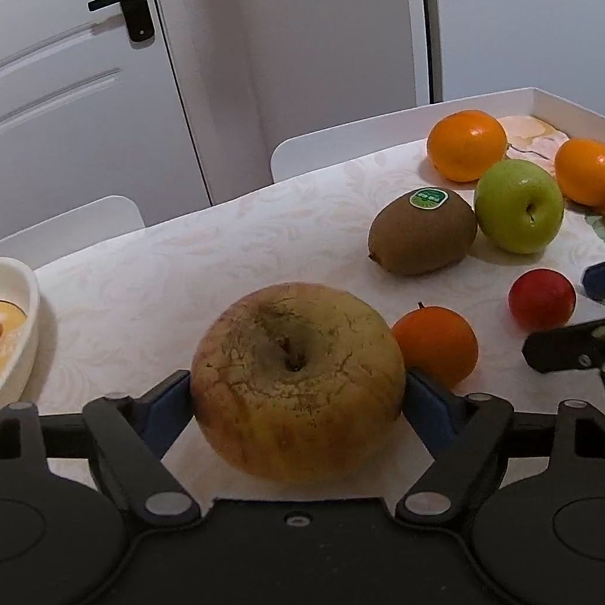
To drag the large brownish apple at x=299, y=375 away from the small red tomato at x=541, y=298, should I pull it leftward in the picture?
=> yes
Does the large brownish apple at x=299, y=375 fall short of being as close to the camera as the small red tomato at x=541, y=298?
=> no
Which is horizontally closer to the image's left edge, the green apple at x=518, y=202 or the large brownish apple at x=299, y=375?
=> the large brownish apple
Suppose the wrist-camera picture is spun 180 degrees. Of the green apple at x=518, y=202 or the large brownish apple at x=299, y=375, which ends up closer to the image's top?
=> the large brownish apple
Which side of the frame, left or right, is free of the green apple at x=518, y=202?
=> left
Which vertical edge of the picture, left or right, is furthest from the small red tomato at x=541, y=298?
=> left
